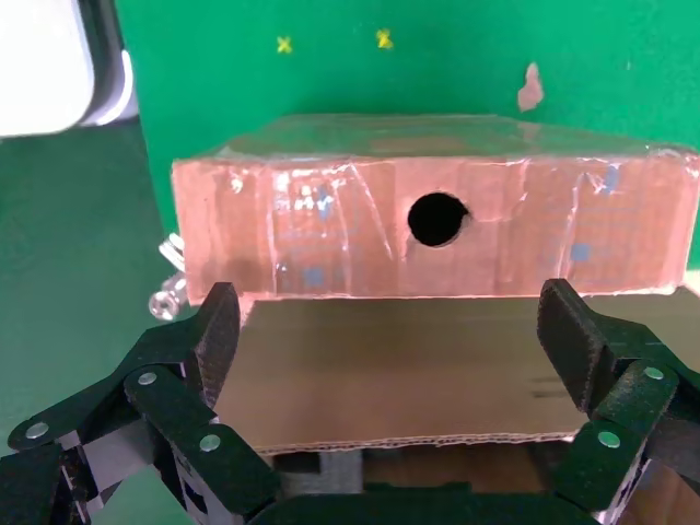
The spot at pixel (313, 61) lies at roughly 361 mm from the camera.
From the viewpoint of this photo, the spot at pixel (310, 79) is 366 mm away.
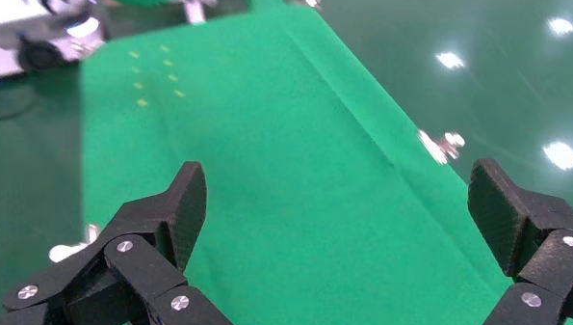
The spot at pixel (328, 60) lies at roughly 843 mm from the camera.
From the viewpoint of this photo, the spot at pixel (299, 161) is 675 mm away.
